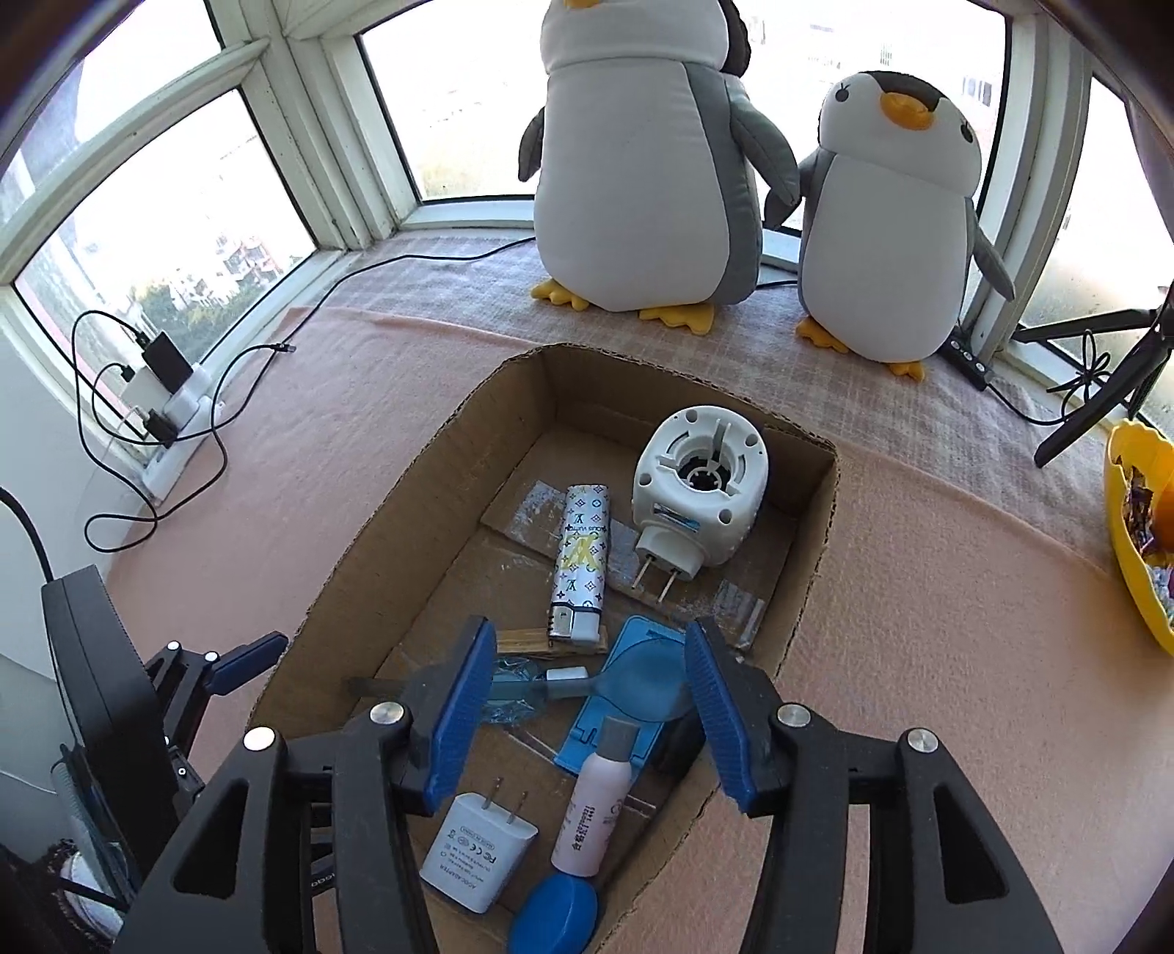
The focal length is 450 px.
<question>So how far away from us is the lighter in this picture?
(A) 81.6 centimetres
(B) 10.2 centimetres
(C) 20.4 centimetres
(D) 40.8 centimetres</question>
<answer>C</answer>
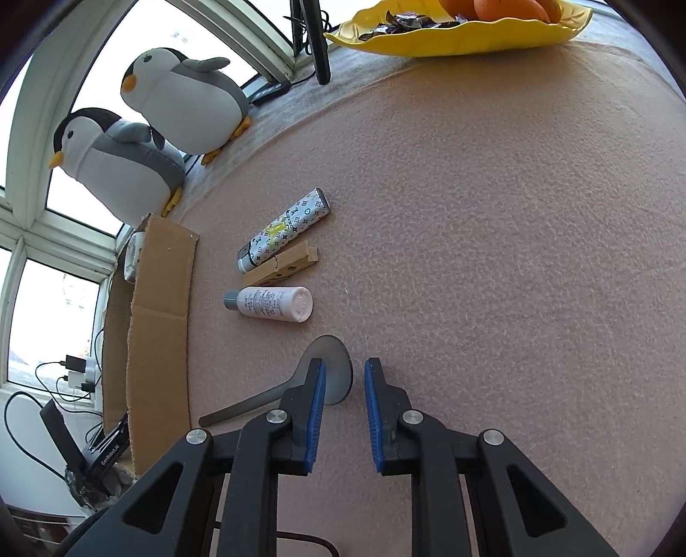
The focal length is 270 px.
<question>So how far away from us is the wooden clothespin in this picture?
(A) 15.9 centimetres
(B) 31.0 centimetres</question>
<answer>A</answer>
